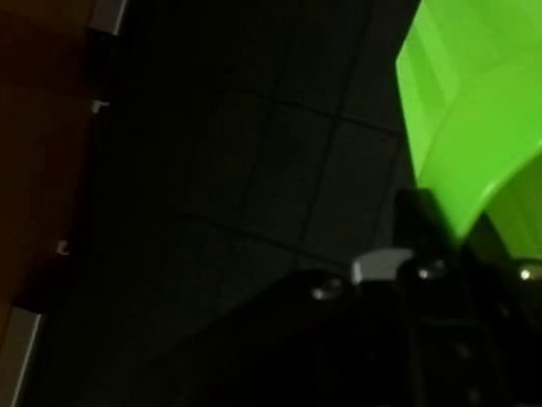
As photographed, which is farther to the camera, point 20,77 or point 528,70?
point 20,77

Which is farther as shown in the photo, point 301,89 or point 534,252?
point 301,89

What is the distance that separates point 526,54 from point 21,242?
413mm

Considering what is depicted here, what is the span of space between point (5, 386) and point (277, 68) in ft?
0.949

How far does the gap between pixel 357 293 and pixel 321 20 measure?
42.0cm

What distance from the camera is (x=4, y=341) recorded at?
0.526 meters

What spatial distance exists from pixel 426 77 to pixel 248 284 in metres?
0.372

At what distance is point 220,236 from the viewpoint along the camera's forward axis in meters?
0.547

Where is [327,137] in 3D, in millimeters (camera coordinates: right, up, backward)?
(40, 47, -523)

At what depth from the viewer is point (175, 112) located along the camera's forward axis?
21.48 inches

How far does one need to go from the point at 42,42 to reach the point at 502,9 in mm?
311

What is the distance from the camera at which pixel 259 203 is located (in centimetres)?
53.9

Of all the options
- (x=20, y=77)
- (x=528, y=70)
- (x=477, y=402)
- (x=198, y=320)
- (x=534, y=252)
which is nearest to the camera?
(x=477, y=402)

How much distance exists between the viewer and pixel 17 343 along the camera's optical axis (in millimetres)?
528

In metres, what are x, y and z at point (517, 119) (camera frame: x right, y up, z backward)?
(0.047, 0.016, -0.141)

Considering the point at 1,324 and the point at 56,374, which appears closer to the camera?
the point at 1,324

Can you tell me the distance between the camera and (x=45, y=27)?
0.423 metres

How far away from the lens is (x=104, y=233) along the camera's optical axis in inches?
22.25

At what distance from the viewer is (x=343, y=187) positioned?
1.719ft

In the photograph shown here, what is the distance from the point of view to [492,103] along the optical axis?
150mm

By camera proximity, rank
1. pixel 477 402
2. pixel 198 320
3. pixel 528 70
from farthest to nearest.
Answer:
1. pixel 198 320
2. pixel 528 70
3. pixel 477 402

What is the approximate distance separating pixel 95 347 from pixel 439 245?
475mm

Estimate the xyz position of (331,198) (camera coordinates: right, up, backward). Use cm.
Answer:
(4.3, 0.4, -52.7)
